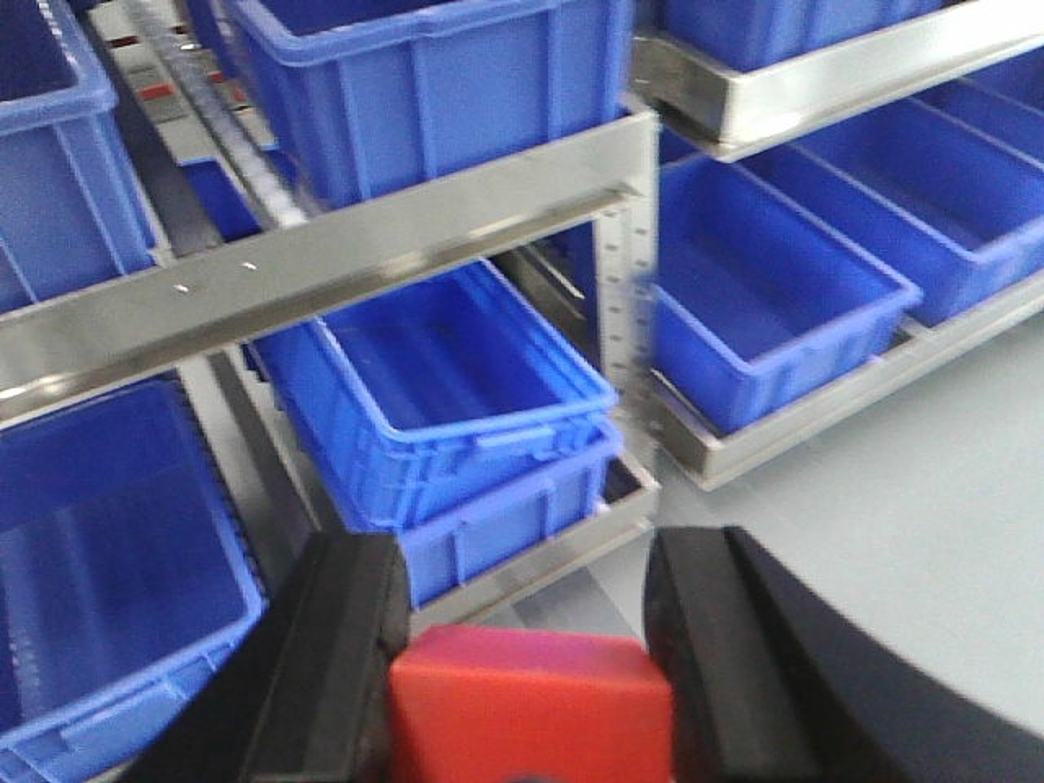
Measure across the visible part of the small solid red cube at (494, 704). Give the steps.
True size ≈ 3.2 cm
Opposite edges: (393, 704), (671, 704)
Size in the image = 671 − 393 = 278 px
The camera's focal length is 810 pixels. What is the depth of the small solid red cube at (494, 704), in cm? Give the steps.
Distance from the camera = focal length × true size ÷ size in the image = 810 × 3.2 ÷ 278 = 9.3 cm
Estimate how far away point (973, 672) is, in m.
1.116
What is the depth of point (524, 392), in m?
1.148
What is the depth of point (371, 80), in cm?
71.9
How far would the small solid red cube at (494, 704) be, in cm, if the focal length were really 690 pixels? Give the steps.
Distance from the camera = focal length × true size ÷ size in the image = 690 × 3.2 ÷ 278 = 7.9 cm
